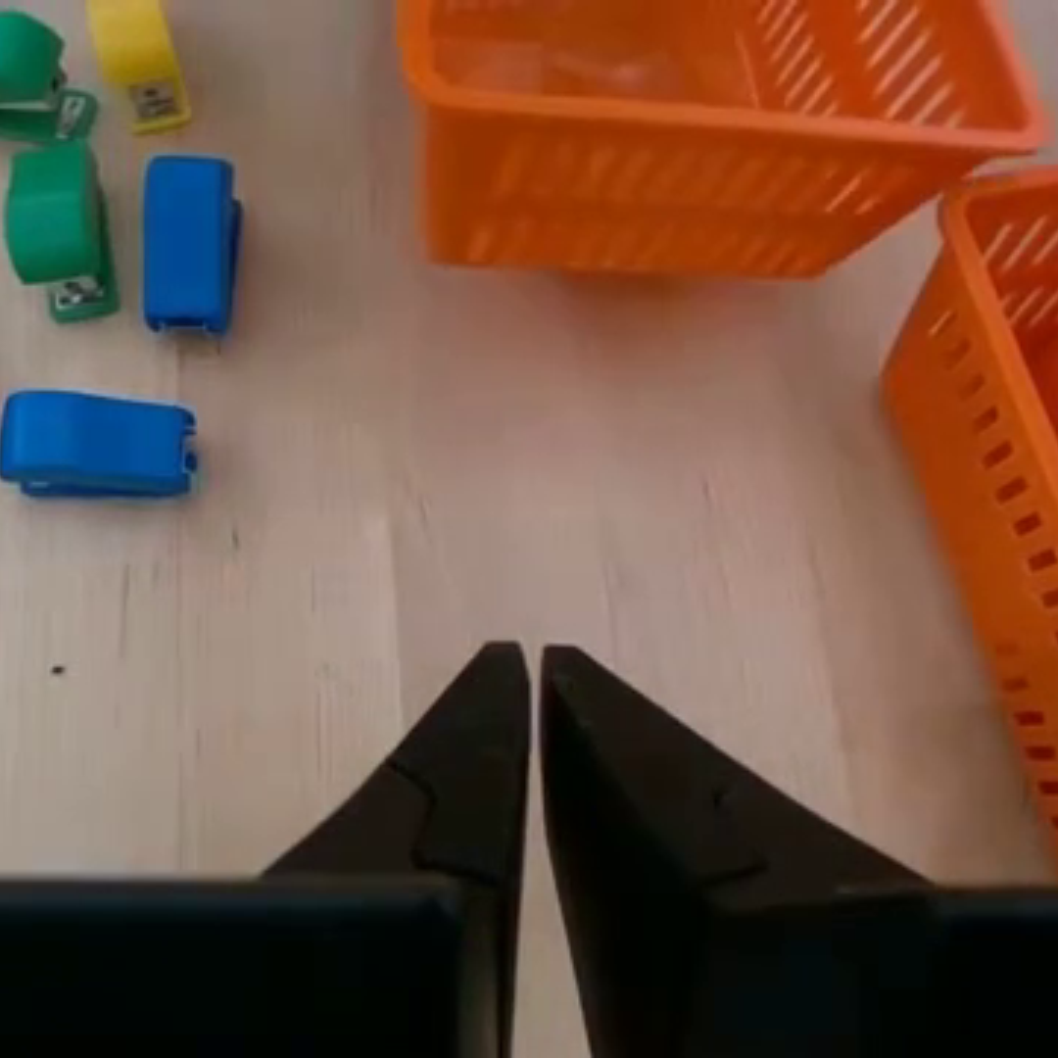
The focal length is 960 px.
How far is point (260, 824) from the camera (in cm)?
19.6
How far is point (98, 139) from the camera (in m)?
0.236
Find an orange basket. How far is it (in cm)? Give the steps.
Pixel: (674, 136)
Endpoints: (427, 139), (1044, 139)
Span in pixels = 1044 - 427 = 617 px
Actual span ≈ 10.7 cm
Distance from the camera = focal length * actual span / span in pixels = 960 * 10.7 / 617 = 16.6 cm
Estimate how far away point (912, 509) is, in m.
0.217
